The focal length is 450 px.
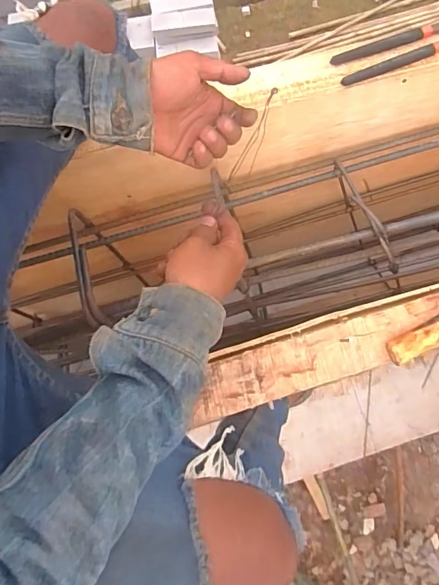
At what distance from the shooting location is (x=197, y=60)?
0.345 m

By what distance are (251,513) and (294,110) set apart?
1.407 feet

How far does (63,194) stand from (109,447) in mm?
374

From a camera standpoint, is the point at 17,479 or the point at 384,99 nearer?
the point at 17,479

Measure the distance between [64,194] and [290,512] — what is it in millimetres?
450

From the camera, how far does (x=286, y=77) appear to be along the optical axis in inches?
19.60

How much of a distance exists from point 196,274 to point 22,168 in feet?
0.720

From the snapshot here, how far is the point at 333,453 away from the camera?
2301 mm

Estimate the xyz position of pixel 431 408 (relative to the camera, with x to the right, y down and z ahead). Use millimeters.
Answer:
(1071, 561, 2264)

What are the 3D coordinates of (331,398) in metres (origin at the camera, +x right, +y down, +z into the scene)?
(0.593, 0.523, 2.395)

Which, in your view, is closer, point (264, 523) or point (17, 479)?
point (17, 479)

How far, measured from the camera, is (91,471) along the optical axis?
1.020ft

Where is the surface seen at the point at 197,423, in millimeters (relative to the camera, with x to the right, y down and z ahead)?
(-18, 126, 494)

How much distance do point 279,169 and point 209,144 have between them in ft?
0.824

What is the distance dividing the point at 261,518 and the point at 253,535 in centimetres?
1.9

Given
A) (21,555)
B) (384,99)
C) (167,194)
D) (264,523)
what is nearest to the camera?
(21,555)

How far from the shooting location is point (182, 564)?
419 mm

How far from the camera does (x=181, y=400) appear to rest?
1.094 feet

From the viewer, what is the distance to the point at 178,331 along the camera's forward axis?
33.9 cm

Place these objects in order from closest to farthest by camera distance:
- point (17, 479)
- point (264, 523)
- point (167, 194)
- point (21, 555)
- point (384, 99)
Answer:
point (21, 555)
point (17, 479)
point (264, 523)
point (384, 99)
point (167, 194)

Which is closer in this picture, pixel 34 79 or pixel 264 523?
pixel 34 79

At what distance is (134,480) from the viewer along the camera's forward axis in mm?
320

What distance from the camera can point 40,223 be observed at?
0.632 m
